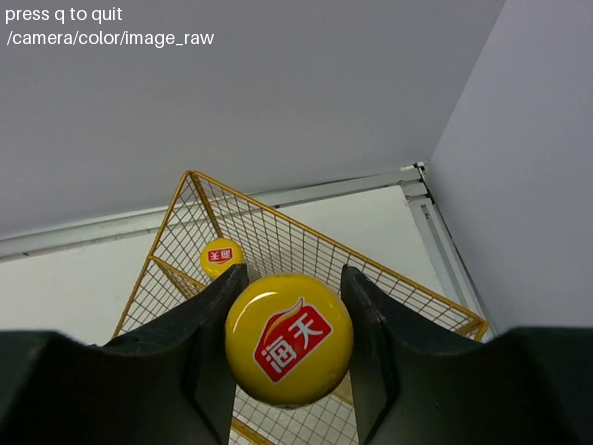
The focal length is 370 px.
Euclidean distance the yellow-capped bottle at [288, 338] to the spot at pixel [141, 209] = 20.9 inches
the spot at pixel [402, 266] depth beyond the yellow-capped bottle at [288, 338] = 16.3 inches
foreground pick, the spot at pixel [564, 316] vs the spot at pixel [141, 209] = The spot at pixel [564, 316]
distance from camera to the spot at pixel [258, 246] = 19.9 inches
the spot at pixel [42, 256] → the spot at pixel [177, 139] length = 11.2 inches
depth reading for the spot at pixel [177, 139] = 17.7 inches
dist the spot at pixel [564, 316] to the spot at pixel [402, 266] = 7.5 inches
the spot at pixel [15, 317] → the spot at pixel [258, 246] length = 13.6 inches
